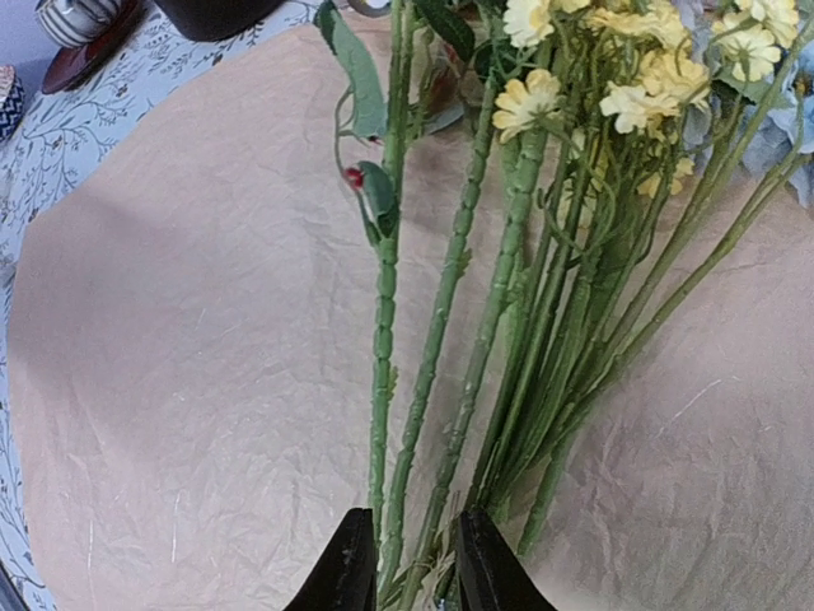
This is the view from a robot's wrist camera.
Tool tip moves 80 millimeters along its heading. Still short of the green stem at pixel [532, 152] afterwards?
No.
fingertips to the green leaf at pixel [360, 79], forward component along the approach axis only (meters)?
0.080 meters.
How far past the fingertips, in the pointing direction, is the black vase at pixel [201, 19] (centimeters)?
21.1 centimeters.
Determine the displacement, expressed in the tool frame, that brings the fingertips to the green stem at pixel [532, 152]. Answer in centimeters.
Right 3.4 centimeters, up 7.7 centimeters and forward 5.9 centimeters.
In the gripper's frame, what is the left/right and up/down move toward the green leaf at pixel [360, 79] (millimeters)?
Left 16 millimeters and up 98 millimeters.
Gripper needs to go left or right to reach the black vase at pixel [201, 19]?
Left.
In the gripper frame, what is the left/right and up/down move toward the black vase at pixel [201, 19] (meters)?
Left 0.134 meters and up 0.160 meters.
